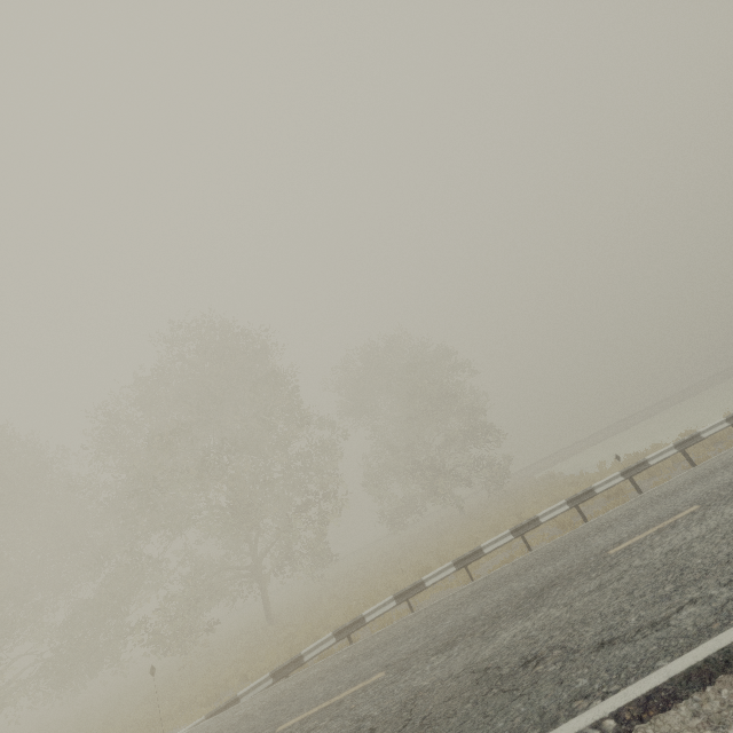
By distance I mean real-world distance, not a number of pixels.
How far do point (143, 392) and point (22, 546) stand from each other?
13013 mm

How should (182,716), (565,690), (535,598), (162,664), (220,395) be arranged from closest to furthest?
(565,690) → (535,598) → (182,716) → (220,395) → (162,664)

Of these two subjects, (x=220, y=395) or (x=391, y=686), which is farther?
(x=220, y=395)

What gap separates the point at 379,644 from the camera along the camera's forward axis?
9.02 meters

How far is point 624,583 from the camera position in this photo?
612 cm

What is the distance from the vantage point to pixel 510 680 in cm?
508

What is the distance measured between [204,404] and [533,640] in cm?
1893

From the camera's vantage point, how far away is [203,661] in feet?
63.5

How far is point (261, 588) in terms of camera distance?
69.3 ft

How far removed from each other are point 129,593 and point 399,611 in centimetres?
1493

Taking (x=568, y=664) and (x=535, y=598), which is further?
(x=535, y=598)

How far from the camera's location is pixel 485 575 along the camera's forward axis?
1142 cm

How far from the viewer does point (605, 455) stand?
95.7 ft

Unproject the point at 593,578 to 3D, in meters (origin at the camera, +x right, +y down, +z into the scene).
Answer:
(4.23, 3.95, 6.81)

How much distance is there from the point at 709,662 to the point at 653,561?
2786 millimetres

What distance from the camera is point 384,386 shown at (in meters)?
29.8

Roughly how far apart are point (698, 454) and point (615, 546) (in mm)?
8639

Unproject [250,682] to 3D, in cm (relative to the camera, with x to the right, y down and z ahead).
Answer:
(-391, 1061, 1232)

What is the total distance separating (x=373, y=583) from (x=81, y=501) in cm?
1993

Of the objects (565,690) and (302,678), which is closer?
(565,690)

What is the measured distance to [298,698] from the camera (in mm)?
8023

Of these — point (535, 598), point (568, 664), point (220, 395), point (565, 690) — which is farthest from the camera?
point (220, 395)
